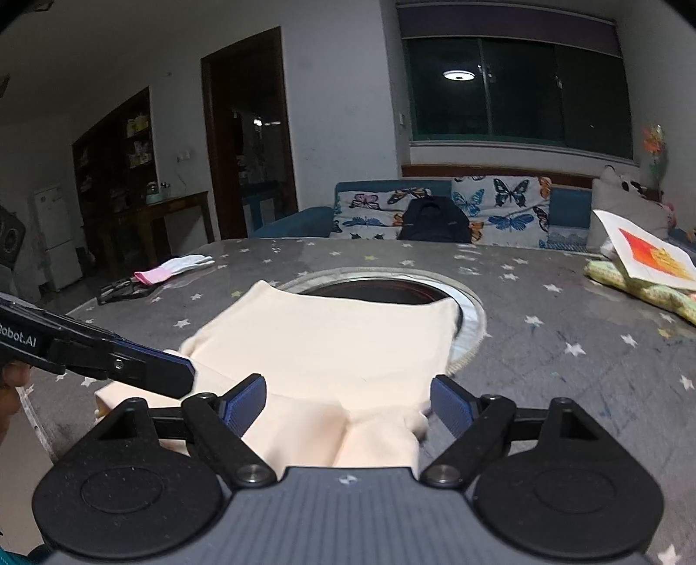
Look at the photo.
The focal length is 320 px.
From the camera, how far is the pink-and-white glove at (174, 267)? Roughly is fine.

about 2 ft

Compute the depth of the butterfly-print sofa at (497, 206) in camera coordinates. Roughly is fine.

about 5 ft

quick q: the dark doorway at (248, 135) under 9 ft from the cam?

no

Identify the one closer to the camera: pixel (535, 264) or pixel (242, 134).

pixel (535, 264)

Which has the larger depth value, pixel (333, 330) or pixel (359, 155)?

pixel (359, 155)

